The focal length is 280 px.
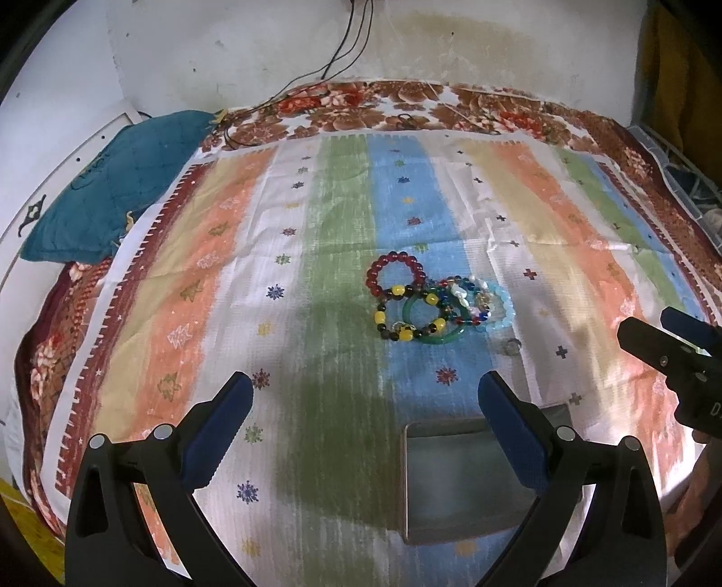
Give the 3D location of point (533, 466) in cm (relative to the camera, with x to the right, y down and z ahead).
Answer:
(5.0, 5.0, 6.0)

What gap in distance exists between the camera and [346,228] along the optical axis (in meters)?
0.394

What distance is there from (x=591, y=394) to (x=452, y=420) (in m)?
0.172

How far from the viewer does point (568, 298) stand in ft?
0.975

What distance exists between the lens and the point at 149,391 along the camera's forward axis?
0.248 metres

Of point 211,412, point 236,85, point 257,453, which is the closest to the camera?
point 211,412

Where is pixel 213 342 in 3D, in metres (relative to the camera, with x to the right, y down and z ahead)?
(-0.179, 0.052, 0.288)

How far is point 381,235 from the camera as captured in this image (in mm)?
381

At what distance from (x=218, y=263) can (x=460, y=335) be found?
33.9 centimetres

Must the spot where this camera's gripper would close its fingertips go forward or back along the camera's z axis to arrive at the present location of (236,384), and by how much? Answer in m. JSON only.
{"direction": "back", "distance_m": 0.033}

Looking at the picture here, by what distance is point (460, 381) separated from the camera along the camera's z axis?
25.6 cm

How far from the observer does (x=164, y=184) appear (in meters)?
0.520

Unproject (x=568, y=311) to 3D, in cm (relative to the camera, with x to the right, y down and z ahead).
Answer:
(25.9, 1.7, 28.6)

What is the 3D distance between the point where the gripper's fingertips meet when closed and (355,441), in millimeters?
132

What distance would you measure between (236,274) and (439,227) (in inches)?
11.54

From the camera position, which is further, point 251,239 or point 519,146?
point 519,146

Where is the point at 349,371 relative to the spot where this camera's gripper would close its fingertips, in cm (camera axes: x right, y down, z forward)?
(-1.6, 3.8, 13.6)

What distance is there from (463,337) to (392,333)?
0.257 ft

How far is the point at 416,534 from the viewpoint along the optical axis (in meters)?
0.169

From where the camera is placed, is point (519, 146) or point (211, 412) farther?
point (519, 146)

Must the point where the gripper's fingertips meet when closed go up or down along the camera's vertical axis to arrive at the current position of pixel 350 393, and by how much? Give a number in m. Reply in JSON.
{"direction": "down", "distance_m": 0.056}

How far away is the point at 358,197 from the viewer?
43.5cm

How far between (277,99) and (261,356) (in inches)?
33.58

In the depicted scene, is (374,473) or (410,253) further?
(410,253)

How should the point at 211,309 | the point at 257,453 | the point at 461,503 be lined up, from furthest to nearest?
the point at 211,309 > the point at 257,453 > the point at 461,503

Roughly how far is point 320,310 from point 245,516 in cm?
23.6

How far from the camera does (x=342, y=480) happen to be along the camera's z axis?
20.1cm
